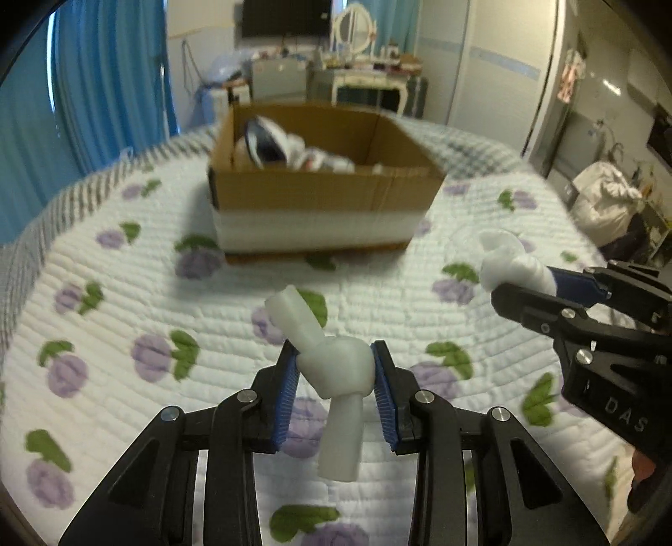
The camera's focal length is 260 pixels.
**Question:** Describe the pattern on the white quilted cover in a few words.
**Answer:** Purple flowers with green leaves

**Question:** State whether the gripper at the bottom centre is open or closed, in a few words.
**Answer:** Closed around a white object

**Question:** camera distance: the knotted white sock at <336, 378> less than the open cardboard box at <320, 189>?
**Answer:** Yep

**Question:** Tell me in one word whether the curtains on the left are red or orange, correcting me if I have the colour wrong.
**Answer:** Blue

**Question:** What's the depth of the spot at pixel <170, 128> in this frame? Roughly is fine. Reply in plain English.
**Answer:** The distance from the camera to the spot at pixel <170, 128> is 56 inches.

